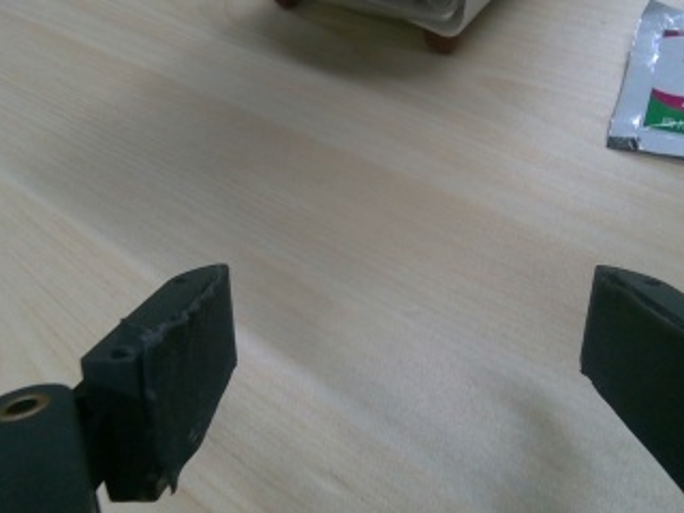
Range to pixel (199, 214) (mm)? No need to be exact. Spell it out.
One hundred sixty-six millimetres.
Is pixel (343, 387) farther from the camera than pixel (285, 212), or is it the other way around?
Pixel (285, 212).
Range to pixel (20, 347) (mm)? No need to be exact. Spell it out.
One hundred forty-four millimetres.
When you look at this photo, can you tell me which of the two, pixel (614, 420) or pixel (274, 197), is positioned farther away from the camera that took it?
Pixel (274, 197).
